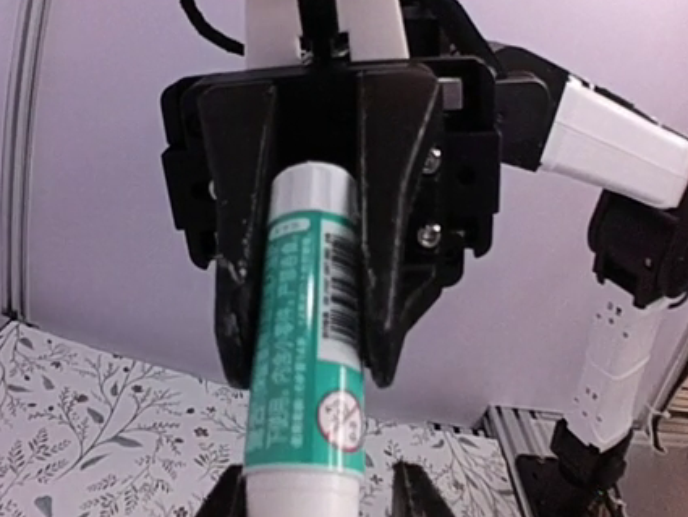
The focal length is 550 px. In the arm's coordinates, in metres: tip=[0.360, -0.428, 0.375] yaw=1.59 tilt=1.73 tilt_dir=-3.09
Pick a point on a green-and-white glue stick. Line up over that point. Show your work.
Green-and-white glue stick: pixel (303, 375)
Going straight down, the gripper lands at: (324, 485)
Gap right in the image ≈ -0.009 m
Gap up in the image ≈ -0.005 m (measured in the arm's xy plane; from this camera angle, the point appears above the landing spot)
Image right, in the arm's axes = (cos(yaw), sin(yaw)) = (cos(1.59), sin(1.59)) = (-0.019, 1.000)
Image up, in the arm's axes = (-sin(yaw), cos(yaw)) = (-1.000, -0.019)
Move = gap right * image right + gap up * image up = -0.009 * (-0.019, 1.000) + (-0.005) * (-1.000, -0.019) = (0.005, -0.009) m
Target = tip + move = (0.360, -0.428) + (0.005, -0.009) = (0.365, -0.437) m
Distance to move = sqrt(0.005^2 + (-0.009)^2) = 0.010 m
Lined up before the move (within 0.02 m)? 0.010 < 0.02, so yes
